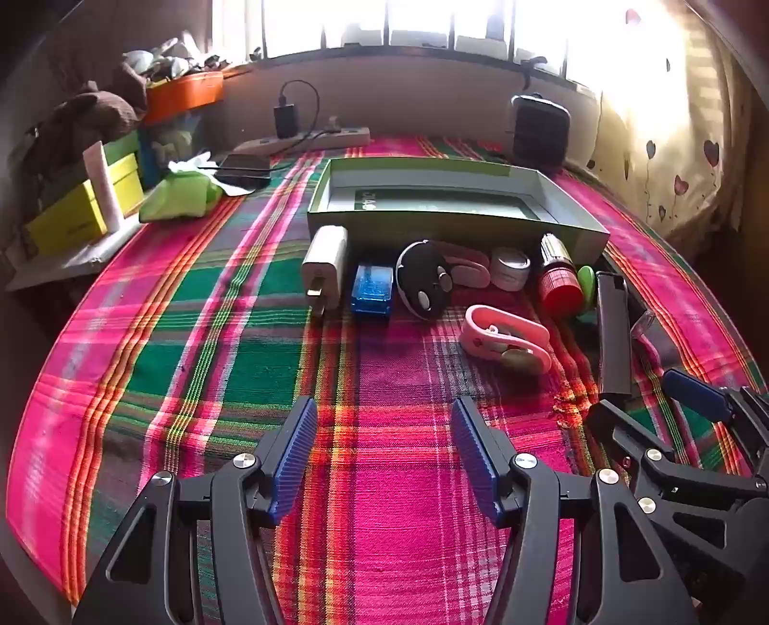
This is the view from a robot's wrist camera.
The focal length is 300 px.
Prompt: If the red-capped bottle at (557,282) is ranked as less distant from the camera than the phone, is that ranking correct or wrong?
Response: Correct.

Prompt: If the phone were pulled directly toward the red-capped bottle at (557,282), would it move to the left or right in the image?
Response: Right.

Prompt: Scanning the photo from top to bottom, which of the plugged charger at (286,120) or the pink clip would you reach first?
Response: The plugged charger.

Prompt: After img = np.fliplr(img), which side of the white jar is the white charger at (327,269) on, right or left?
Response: Right.

